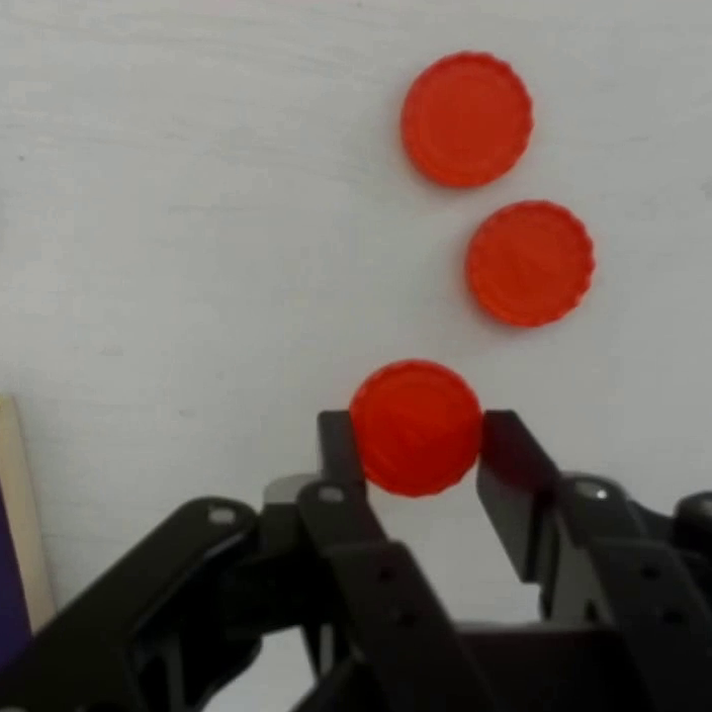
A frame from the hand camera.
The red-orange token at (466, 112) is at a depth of 182 mm.
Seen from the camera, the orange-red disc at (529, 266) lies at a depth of 189 mm.
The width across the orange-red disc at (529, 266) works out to 32 mm.
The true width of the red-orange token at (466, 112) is 32 mm.
